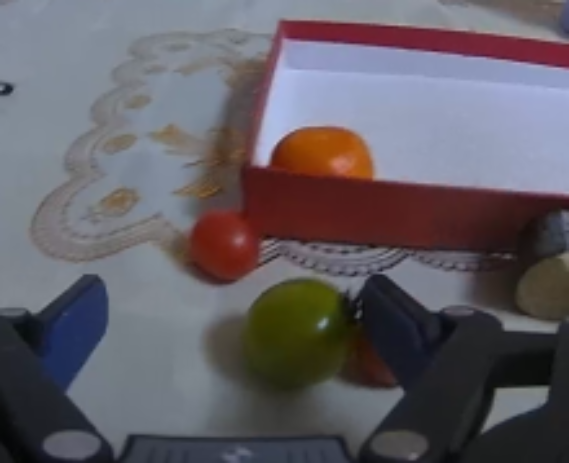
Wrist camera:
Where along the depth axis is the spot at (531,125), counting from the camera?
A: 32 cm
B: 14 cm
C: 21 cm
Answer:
A
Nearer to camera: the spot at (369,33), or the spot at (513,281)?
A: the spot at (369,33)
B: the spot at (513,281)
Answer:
B
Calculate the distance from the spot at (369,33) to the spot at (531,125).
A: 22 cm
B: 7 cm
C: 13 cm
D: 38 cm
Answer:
C
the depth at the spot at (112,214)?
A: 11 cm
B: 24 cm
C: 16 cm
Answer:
B
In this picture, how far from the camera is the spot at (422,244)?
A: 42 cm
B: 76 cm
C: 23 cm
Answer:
C
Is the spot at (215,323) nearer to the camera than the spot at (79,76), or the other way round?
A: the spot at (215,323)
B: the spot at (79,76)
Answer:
A
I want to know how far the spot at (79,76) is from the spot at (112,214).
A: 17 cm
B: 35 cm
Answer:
A
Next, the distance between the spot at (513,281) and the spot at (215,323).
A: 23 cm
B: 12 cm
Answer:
B
